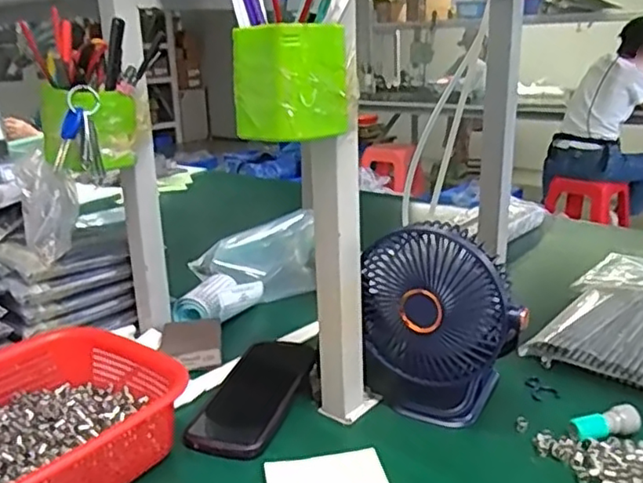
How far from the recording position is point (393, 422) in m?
0.61

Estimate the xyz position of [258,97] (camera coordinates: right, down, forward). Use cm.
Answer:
(-4.7, -10.8, 47.2)

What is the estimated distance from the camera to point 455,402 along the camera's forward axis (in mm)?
606

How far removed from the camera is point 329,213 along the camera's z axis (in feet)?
1.79

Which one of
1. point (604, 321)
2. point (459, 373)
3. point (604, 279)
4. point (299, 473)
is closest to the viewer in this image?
point (299, 473)

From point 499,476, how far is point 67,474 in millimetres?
344

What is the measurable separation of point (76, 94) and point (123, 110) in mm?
56

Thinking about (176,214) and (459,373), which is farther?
(176,214)

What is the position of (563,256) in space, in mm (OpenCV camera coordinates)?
(458, 29, 1190)

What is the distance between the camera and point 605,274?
0.89 m

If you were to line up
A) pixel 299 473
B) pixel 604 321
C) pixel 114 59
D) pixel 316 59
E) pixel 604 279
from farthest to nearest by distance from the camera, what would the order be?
pixel 604 279, pixel 604 321, pixel 114 59, pixel 299 473, pixel 316 59

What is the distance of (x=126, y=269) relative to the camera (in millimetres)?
790

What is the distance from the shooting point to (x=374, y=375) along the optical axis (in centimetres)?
64.4

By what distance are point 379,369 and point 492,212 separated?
29.8 centimetres

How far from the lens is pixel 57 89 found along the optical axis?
664 mm

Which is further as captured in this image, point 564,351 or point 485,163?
point 485,163

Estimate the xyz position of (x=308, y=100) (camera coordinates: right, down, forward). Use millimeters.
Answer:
(-9, -103, 460)

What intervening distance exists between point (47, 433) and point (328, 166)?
325mm

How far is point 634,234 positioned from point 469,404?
0.71 m

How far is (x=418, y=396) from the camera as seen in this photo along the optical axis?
2.059 feet

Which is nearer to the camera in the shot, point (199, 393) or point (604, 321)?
point (199, 393)

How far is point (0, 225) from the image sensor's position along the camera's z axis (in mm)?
754

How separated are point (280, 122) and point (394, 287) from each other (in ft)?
0.68
